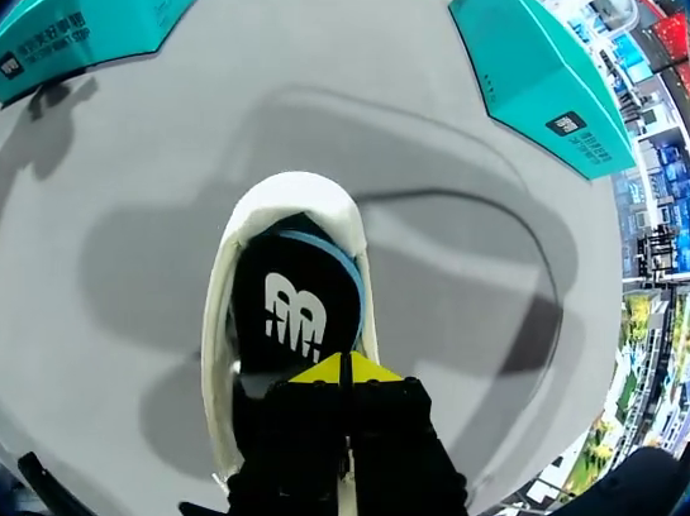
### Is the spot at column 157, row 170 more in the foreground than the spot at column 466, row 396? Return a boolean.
true

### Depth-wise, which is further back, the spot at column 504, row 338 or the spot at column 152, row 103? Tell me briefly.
The spot at column 504, row 338 is deeper.

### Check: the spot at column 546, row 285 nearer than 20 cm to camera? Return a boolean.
false

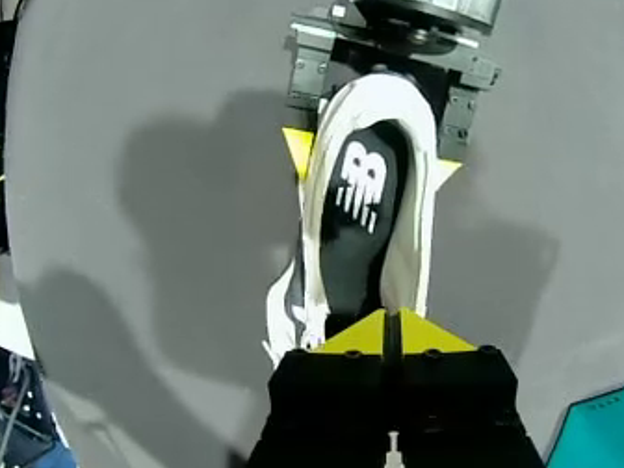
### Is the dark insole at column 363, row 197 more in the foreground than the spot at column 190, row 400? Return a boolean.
true

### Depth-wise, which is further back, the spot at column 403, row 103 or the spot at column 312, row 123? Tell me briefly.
The spot at column 312, row 123 is deeper.

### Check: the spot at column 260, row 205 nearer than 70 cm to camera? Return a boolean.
true

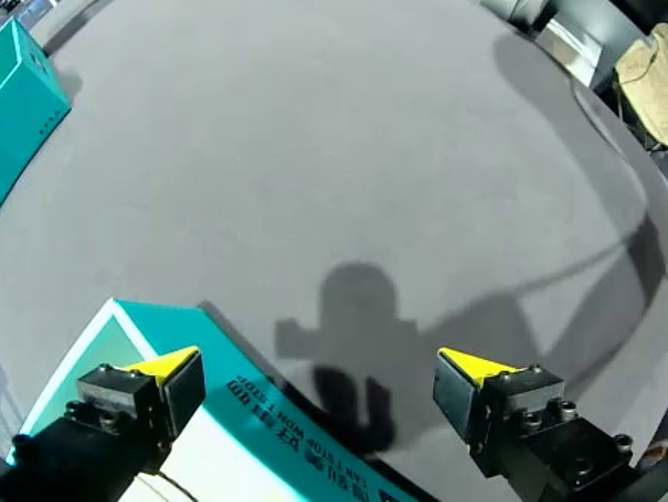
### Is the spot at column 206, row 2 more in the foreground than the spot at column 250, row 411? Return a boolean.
false

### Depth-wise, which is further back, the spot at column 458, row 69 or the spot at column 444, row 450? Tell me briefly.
The spot at column 458, row 69 is deeper.

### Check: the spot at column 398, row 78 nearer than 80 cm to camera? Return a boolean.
true

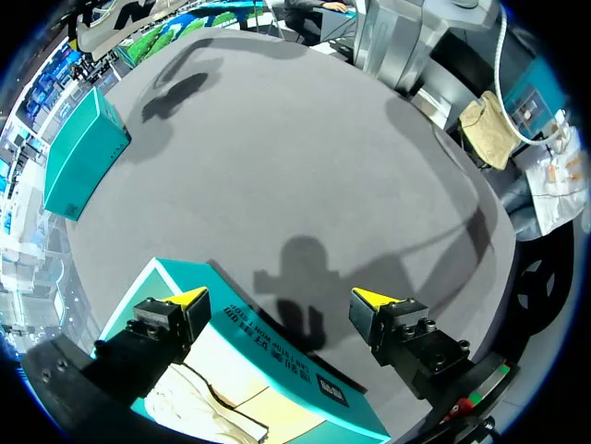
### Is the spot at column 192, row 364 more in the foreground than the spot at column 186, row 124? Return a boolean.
true

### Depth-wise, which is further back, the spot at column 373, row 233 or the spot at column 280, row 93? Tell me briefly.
The spot at column 280, row 93 is deeper.

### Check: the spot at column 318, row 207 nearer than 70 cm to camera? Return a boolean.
true

